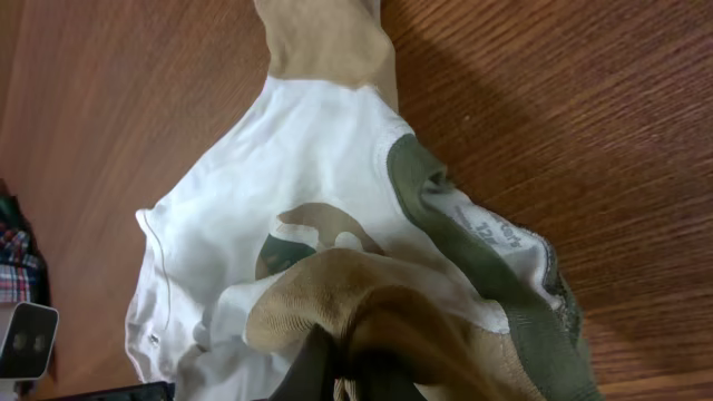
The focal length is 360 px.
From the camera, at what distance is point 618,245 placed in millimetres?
117

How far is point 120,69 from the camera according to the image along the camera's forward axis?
0.961ft

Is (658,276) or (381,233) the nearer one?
(658,276)

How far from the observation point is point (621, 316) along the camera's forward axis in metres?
0.120

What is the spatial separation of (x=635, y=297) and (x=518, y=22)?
100mm

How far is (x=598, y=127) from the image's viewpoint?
115 millimetres

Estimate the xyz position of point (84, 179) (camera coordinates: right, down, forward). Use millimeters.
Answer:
(-282, -21, 375)

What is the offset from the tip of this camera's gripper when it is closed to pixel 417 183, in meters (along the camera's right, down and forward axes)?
(0.025, -0.041, 0.046)

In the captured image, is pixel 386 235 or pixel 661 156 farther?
pixel 386 235

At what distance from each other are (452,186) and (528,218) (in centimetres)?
3.0

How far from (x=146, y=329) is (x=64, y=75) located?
268 millimetres

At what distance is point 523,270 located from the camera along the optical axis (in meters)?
0.122

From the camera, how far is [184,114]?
0.250m

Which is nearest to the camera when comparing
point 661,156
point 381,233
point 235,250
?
point 661,156

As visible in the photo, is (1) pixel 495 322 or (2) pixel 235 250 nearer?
(1) pixel 495 322

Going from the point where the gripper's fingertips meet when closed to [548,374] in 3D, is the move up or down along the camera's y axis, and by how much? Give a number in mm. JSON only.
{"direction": "down", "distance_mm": 20}

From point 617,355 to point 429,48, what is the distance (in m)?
0.130

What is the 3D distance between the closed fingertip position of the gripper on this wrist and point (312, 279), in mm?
17

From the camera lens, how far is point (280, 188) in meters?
0.194

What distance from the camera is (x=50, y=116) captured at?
0.403 metres

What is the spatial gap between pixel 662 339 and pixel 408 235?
0.088 m

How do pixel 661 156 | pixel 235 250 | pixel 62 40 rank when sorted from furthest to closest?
pixel 62 40 → pixel 235 250 → pixel 661 156

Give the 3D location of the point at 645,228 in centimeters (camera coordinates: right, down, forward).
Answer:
(9.2, 0.9, 11.2)

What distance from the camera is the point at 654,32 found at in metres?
0.104

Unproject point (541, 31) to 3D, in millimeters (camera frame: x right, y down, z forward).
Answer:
(63, -56, 120)

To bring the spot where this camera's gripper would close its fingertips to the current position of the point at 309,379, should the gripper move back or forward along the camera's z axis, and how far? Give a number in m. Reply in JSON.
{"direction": "back", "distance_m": 0.034}

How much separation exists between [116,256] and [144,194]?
101 millimetres
